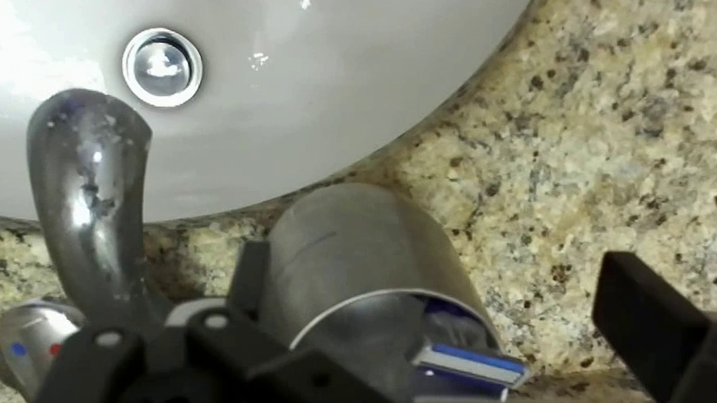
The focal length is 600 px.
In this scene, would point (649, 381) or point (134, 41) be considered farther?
point (134, 41)

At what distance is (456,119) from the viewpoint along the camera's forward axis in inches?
11.33

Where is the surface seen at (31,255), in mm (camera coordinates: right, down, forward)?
(-155, 26, 279)

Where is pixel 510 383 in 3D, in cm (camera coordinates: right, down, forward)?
(5.2, 6.3, 21.2)

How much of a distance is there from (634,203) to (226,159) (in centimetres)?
25.3

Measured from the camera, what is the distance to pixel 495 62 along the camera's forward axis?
28.4cm

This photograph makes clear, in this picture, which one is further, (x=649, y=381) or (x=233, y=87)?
(x=233, y=87)

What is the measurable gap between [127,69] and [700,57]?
13.24 inches

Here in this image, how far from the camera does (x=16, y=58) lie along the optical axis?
1.250ft

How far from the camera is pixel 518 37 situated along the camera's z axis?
28.0 cm

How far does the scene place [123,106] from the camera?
203 millimetres

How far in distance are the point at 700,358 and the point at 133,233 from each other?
0.17 metres

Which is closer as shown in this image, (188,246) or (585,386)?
(188,246)

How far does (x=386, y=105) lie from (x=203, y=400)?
0.768 feet

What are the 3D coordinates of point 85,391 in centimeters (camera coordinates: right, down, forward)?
(-4.2, 2.9, 9.1)

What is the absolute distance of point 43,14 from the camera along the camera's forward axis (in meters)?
0.38

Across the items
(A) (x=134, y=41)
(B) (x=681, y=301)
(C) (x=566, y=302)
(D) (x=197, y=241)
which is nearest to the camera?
(B) (x=681, y=301)

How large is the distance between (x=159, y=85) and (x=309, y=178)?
0.17 m

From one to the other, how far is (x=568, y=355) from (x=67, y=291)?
271 millimetres

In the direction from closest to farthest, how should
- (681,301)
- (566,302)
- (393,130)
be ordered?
(681,301) → (393,130) → (566,302)

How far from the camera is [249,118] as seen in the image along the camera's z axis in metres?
0.42

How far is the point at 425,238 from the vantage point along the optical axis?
238 millimetres

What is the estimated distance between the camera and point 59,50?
0.39 meters
